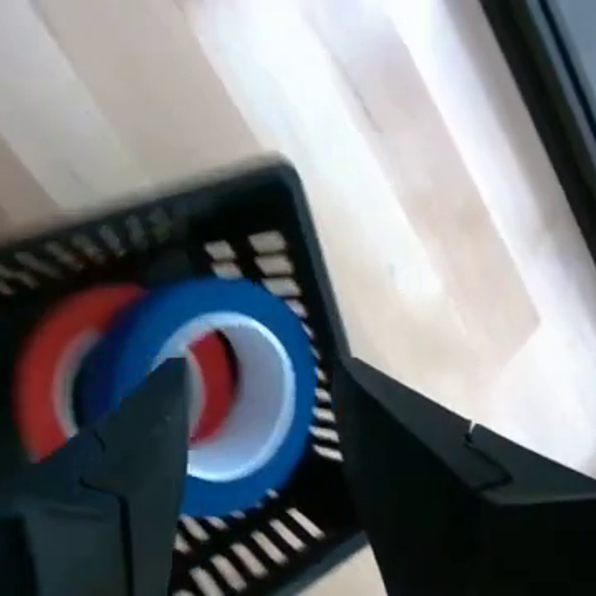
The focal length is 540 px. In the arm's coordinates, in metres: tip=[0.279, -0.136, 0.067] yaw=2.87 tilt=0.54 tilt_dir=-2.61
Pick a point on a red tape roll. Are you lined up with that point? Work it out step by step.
Red tape roll: pixel (65, 333)
Spot straight below the gripper: (205, 369)
Offset right in the image ≈ -0.034 m
Offset up in the image ≈ 0.009 m
Image right, in the arm's axes = (cos(yaw), sin(yaw)) = (cos(2.87), sin(2.87)) = (-0.963, 0.268)
Image up, in the arm's axes = (-sin(yaw), cos(yaw)) = (-0.268, -0.963)
Move = offset right * image right + offset up * image up = -0.034 * (-0.963, 0.268) + 0.009 * (-0.268, -0.963) = (0.030, -0.018) m
Target = tip + move = (0.279, -0.136) + (0.030, -0.018) = (0.309, -0.154) m
Distance to move = sqrt(0.030^2 + (-0.018)^2) = 0.035 m
Lined up (within 0.02 m)? 0.035 >= 0.02, so no
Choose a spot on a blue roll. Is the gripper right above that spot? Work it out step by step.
Blue roll: pixel (245, 461)
Spot straight below the gripper: (205, 369)
Offset right in the image ≈ 0.010 m
Offset up in the image ≈ -0.024 m
Image right, in the arm's axes = (cos(yaw), sin(yaw)) = (cos(2.87), sin(2.87)) = (-0.963, 0.268)
Image up, in the arm's axes = (-sin(yaw), cos(yaw)) = (-0.268, -0.963)
Move = offset right * image right + offset up * image up = 0.010 * (-0.963, 0.268) + (-0.024) * (-0.268, -0.963) = (-0.003, 0.026) m
Target = tip + move = (0.279, -0.136) + (-0.003, 0.026) = (0.276, -0.110) m
Distance to move = sqrt((-0.003)^2 + 0.026^2) = 0.026 m
Lined up (within 0.02 m)? 0.026 >= 0.02, so no
